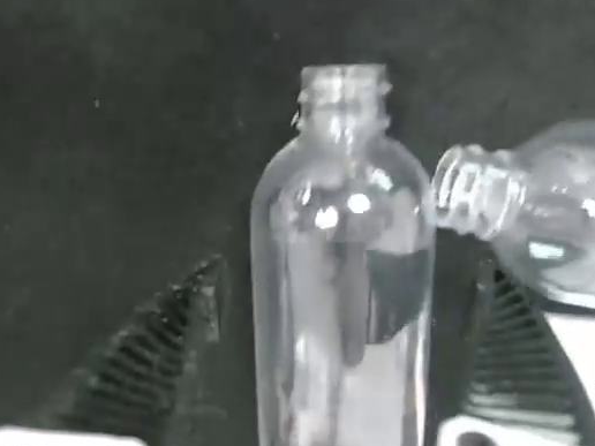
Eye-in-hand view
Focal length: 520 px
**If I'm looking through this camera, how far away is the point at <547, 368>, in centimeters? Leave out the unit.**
9.4

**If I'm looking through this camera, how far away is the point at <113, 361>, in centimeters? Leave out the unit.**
9.6

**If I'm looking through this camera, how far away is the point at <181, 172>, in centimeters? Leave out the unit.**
13.8

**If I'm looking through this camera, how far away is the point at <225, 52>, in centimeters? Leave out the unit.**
12.9

